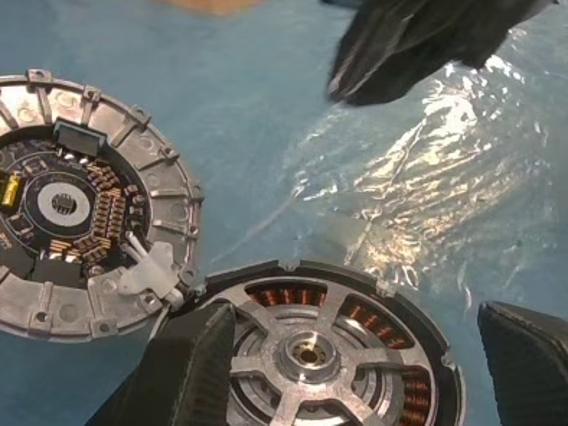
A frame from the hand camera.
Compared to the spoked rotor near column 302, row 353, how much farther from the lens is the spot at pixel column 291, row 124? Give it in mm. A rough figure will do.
The depth gap between the spoked rotor near column 302, row 353 and the farther spot at pixel column 291, row 124 is 227 mm.
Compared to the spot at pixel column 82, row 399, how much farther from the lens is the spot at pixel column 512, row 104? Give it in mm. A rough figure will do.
The depth gap between the spot at pixel column 82, row 399 and the farther spot at pixel column 512, row 104 is 318 mm.
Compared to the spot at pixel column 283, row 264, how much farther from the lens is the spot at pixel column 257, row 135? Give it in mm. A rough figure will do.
The depth gap between the spot at pixel column 283, row 264 and the farther spot at pixel column 257, row 135 is 174 mm.
